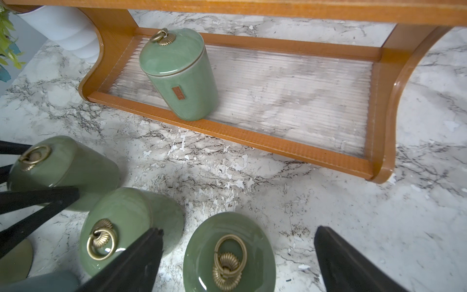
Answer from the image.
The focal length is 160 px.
Operator: How far in the gripper's pointing direction does the straddled green canister at pixel column 174, row 61 lie beyond the fingertips?
Robot: The straddled green canister at pixel column 174, row 61: 13.2 cm.
Operator: In the camera's picture, would you move the gripper up or down to point at the straddled green canister at pixel column 174, row 61?
Robot: Up, toward the straddled green canister at pixel column 174, row 61.
Operator: How close are the fingertips to the sage green tea canister at pixel column 130, row 210, distance-wise?
Robot: 11.8 cm in a straight line.
Operator: Looking at the gripper, is the straddled green canister at pixel column 174, row 61 off to its left or its right?
Robot: Left, I think.
